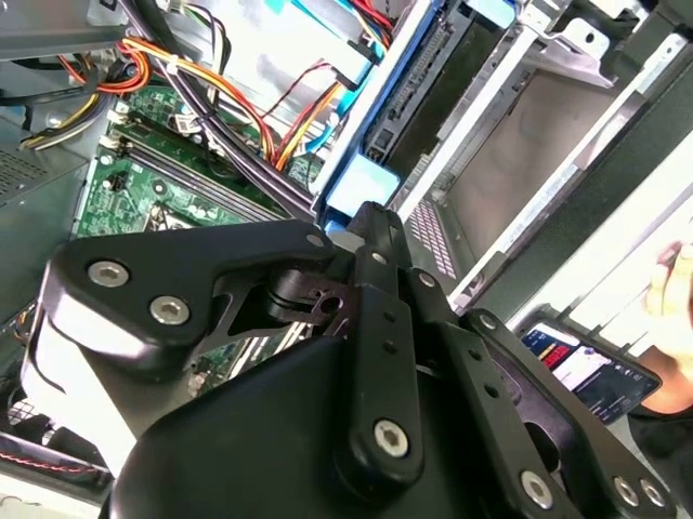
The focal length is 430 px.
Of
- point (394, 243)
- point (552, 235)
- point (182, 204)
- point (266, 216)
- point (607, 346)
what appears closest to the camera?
point (394, 243)

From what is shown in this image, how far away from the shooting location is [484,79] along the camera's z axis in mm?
166

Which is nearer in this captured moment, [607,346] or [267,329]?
[267,329]

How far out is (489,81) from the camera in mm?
164

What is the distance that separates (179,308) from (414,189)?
13.4cm

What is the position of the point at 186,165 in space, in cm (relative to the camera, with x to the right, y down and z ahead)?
(-11.1, -6.4, 29.8)

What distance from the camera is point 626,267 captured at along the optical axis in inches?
14.73

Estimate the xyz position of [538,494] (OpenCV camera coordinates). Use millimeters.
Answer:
(29, 36, 63)

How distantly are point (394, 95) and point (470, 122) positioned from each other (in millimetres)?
33

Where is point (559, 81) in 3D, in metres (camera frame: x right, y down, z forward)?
(0.120, -0.099, 0.238)

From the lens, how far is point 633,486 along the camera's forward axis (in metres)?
0.080

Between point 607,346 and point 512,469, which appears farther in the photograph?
point 607,346

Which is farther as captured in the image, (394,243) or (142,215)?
(142,215)

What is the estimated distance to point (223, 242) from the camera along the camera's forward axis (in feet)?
0.309

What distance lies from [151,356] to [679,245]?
43.4 centimetres

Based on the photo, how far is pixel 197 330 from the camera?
0.231ft

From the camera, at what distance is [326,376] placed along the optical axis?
7.9 centimetres

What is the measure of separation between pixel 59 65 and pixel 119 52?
6.4 cm

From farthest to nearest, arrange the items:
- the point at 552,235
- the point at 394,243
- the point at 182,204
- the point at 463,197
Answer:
the point at 182,204
the point at 463,197
the point at 552,235
the point at 394,243

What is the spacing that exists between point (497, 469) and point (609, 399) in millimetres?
461

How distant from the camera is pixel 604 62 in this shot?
15.3cm

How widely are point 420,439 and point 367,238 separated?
3.15 inches

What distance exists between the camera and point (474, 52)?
160 millimetres
